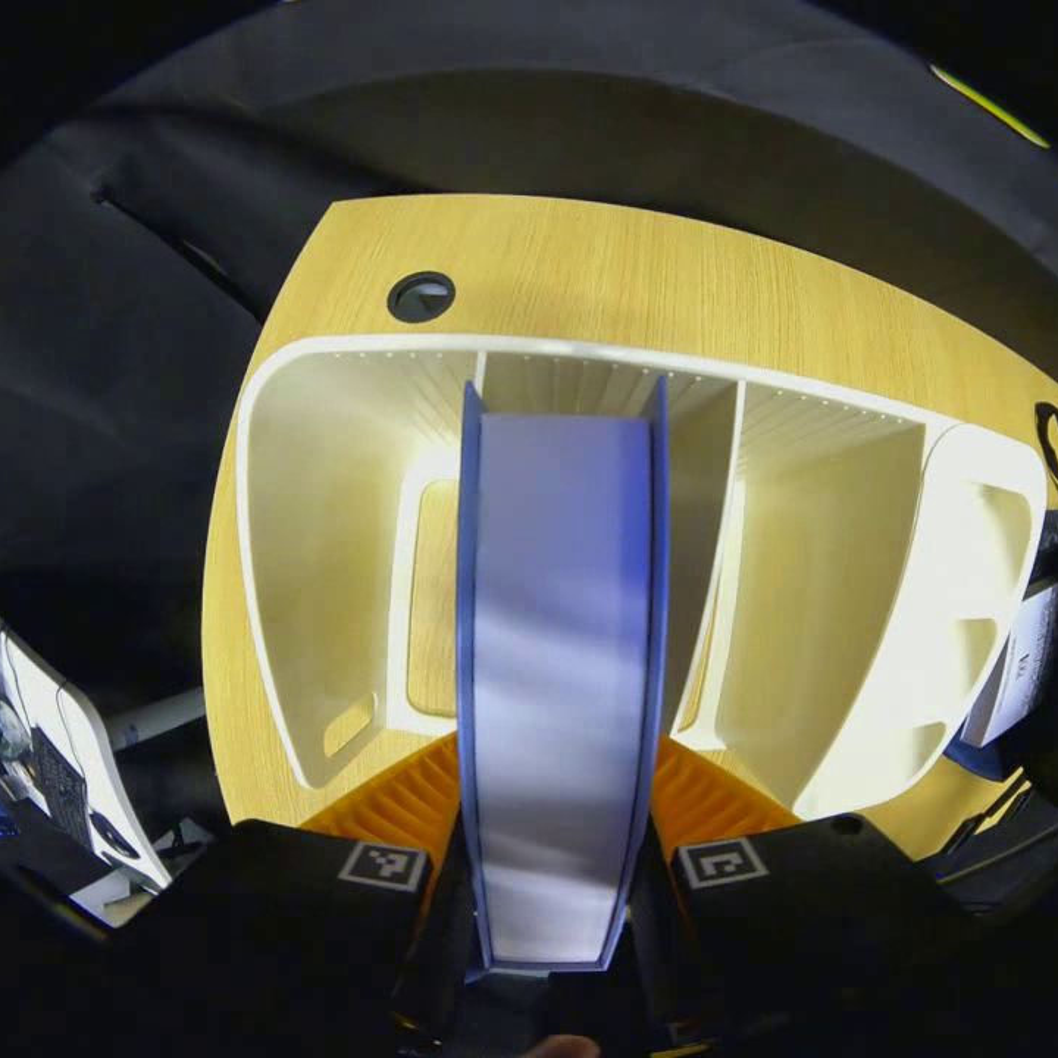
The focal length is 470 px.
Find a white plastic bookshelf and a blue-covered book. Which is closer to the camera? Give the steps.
White plastic bookshelf: pixel (325, 559), depth ≈ 19.8 cm
Blue-covered book: pixel (560, 661), depth ≈ 9.8 cm
Depths: 9.8 < 19.8
Closer: blue-covered book
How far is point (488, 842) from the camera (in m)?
0.091
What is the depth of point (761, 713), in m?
0.232
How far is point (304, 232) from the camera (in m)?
0.373
